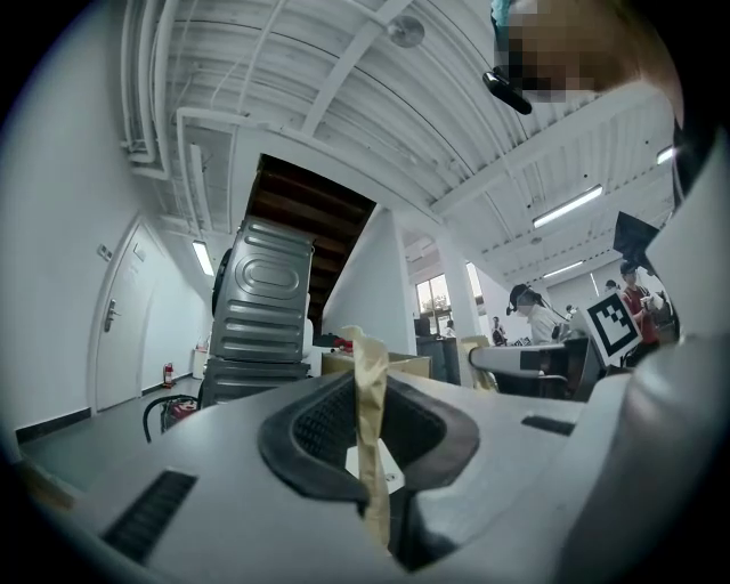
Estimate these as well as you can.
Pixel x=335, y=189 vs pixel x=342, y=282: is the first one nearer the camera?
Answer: yes
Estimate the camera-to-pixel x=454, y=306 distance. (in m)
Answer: 1.95m
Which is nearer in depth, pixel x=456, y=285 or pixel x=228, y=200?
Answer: pixel x=228, y=200
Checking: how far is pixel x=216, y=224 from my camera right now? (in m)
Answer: 1.79m
